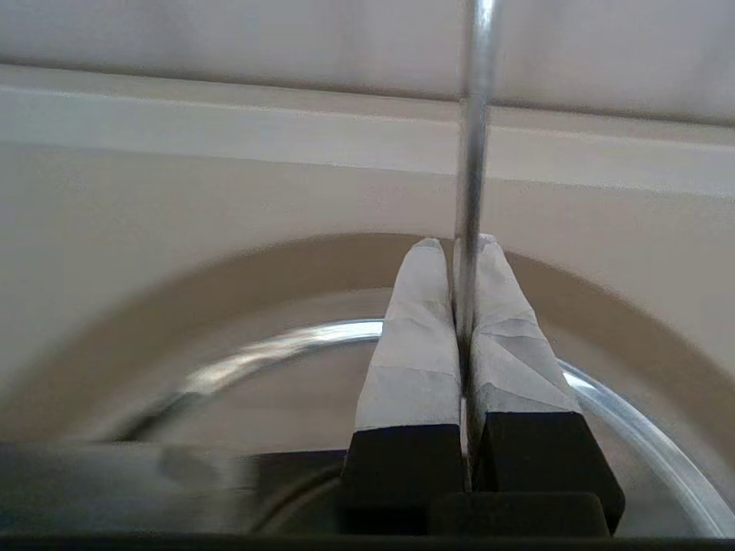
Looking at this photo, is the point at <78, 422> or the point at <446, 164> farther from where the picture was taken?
For the point at <78, 422> versus the point at <446, 164>, the deeper object is the point at <446, 164>.
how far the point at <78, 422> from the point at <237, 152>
Measured point to point, the point at <78, 422> and the point at <237, 152> are 13.4cm apart.
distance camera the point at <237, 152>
Along the camera's viewing axis, the point at <237, 152> is 24.3cm out.
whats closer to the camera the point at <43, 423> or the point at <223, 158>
Checking the point at <43, 423> against the point at <223, 158>, the one with less depth is the point at <43, 423>.
